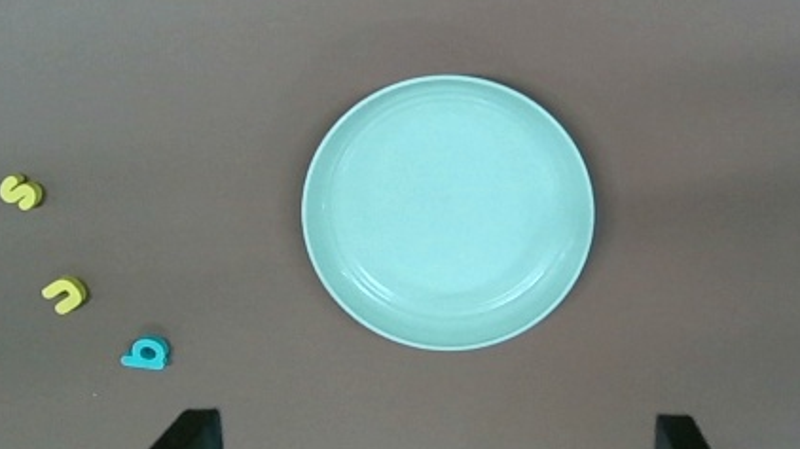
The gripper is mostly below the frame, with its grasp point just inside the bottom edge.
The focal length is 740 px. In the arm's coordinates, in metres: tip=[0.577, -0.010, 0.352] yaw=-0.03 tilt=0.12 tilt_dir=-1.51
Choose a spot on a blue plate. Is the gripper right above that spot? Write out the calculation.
Blue plate: pixel (448, 197)
Where the gripper would land: (466, 132)
Gap right in the image ≈ -0.015 m
Gap up in the image ≈ -0.047 m
Image right, in the arm's axes = (cos(yaw), sin(yaw)) = (cos(-0.03), sin(-0.03)) = (1.000, -0.030)
Image up, in the arm's axes = (-sin(yaw), cos(yaw)) = (0.030, 1.000)
Move = gap right · image right + gap up · image up = -0.015 · (1.000, -0.030) + (-0.047) · (0.030, 1.000) = (-0.016, -0.047) m
Goal = tip + move = (0.577, -0.010) + (-0.016, -0.047) = (0.561, -0.057) m
Length of the move = √((-0.016)² + (-0.047)²) = 0.050 m
Lined up (within 0.02 m)? 0.050 ≥ 0.02, so no
